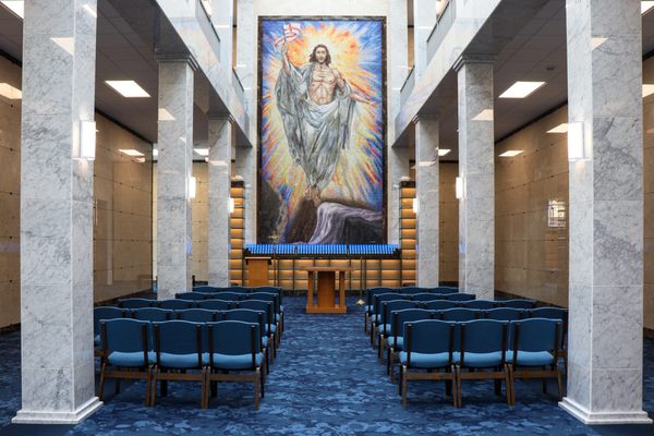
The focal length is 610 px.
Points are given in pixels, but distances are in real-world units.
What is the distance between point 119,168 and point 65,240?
1422 cm

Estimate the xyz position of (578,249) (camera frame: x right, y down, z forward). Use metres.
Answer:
(2.70, 0.33, 6.60)

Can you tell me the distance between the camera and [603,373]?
20.2 ft

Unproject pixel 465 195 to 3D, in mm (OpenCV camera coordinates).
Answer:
(2618, -421, 11547)

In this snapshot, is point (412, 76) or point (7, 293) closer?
point (7, 293)

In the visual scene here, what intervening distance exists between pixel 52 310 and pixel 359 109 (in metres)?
17.1

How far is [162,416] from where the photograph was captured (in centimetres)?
633

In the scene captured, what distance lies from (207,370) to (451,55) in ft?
27.6

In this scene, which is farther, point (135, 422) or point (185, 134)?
point (185, 134)

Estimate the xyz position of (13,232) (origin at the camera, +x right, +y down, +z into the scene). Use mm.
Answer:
(-6378, 299, 12477)

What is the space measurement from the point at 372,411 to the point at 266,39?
714 inches

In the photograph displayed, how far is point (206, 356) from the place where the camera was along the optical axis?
682cm

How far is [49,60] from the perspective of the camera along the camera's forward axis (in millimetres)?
6363

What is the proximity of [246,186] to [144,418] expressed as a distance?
52.1 feet

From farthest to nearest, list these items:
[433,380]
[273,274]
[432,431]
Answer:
[273,274]
[433,380]
[432,431]

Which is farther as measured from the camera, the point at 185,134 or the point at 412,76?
the point at 412,76

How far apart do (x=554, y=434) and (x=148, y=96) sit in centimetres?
1344

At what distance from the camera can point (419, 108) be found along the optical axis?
16.2 metres

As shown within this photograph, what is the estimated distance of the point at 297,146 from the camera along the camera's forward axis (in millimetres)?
22031

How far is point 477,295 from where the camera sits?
11492 mm

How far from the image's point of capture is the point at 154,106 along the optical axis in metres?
17.3

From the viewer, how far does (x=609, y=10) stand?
20.9ft

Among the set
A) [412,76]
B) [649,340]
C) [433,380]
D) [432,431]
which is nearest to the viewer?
[432,431]
